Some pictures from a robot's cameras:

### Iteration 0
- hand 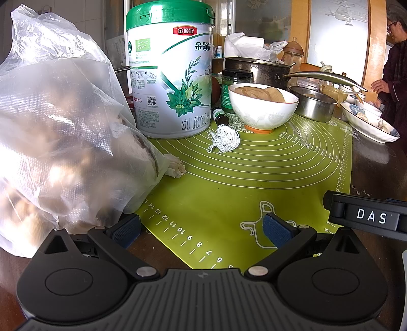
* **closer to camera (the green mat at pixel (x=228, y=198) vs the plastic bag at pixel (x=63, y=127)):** The plastic bag.
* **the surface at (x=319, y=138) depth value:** 0.34 meters.
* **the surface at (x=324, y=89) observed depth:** 0.55 meters.
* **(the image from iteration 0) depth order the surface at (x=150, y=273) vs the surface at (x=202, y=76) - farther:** The surface at (x=202, y=76).
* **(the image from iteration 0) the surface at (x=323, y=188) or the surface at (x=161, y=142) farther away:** The surface at (x=161, y=142).

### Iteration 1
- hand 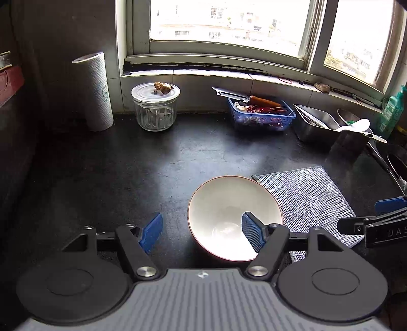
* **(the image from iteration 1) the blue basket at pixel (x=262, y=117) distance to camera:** 0.39 meters.
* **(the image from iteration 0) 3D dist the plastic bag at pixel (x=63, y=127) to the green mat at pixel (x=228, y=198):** 0.18 meters.
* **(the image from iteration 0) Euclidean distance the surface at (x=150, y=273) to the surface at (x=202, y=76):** 0.28 meters.
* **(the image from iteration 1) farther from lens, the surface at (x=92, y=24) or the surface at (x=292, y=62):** The surface at (x=292, y=62).
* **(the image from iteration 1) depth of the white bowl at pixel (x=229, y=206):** 0.25 meters.
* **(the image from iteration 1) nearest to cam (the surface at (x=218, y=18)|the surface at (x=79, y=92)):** The surface at (x=79, y=92).
